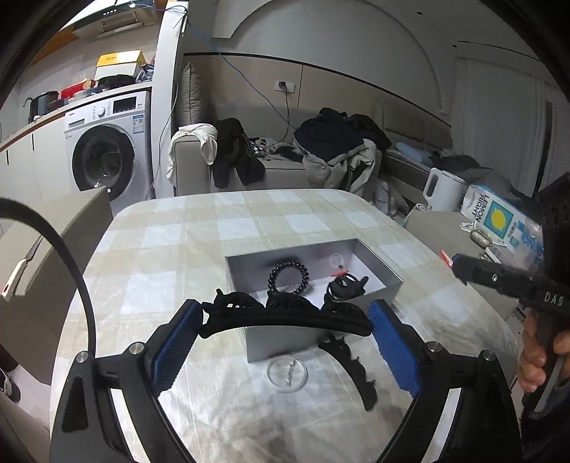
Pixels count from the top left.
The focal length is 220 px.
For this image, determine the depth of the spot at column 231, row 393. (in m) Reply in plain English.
About 0.162 m.
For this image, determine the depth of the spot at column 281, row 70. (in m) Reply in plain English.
About 1.438 m.
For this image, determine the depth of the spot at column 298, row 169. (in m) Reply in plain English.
About 1.207 m.
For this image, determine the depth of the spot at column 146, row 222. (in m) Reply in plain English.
About 0.391 m.
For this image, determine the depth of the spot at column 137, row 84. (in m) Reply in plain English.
About 0.774 m.
